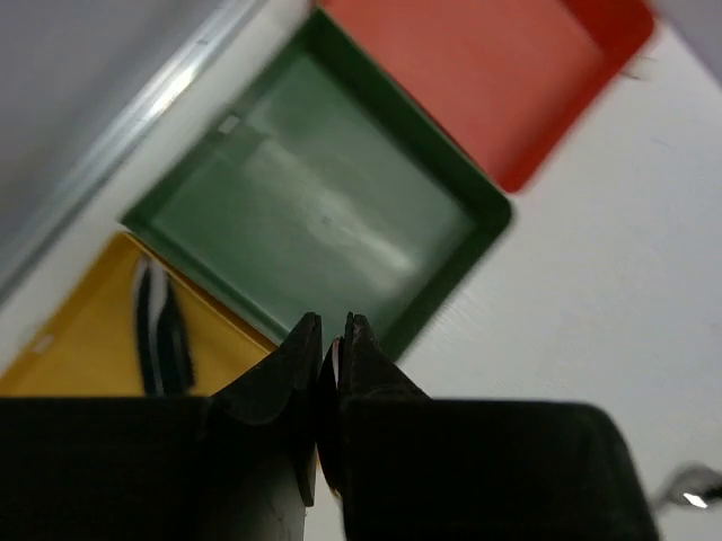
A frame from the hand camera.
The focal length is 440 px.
> Between point (569, 27) and point (86, 292), what's closest to the camera?
1. point (86, 292)
2. point (569, 27)
1.
> Find the distance between point (261, 293) and the camera.
1. 33.9 cm
2. 58.2 cm
1.
> How much more remote from the camera is point (280, 77) than point (367, 56)?
1. 2.3 cm
2. 4.4 cm
2.
> how far away is point (225, 286) from the camera in this shot
1. 3.8 cm
2. 16.1 cm
3. 33.1 cm
4. 7.8 cm
3.
